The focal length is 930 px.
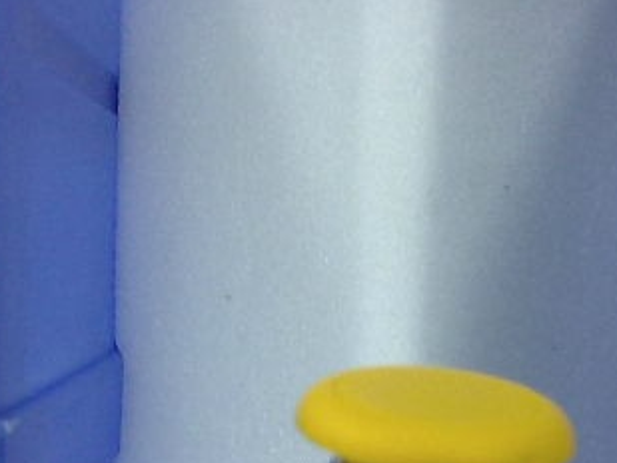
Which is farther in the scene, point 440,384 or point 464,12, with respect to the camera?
point 464,12

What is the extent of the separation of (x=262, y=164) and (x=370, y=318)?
0.189ft

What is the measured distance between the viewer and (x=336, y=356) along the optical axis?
0.940ft

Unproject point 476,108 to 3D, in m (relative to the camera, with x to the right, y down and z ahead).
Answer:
(0.052, -0.037, 0.290)

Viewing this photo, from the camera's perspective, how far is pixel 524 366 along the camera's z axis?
286 mm

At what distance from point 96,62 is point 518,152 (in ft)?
0.417

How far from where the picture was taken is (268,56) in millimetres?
290

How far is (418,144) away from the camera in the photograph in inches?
11.38

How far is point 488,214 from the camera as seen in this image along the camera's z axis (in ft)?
0.945

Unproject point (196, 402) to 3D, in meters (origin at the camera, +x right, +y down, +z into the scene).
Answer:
(-0.035, 0.053, 0.285)

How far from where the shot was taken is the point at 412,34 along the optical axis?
0.291m

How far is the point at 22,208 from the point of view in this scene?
0.201m

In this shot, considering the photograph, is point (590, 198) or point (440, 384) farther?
point (590, 198)

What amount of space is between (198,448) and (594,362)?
12.7cm

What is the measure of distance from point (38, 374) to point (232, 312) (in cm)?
8.3

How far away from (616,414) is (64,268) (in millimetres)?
173

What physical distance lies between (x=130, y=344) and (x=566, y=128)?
0.150 m

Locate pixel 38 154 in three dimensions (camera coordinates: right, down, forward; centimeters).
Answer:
(-6.0, -1.7, 21.1)

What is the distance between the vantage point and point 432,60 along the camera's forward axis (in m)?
0.290

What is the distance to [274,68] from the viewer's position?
0.290m

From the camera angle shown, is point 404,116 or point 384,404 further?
point 404,116
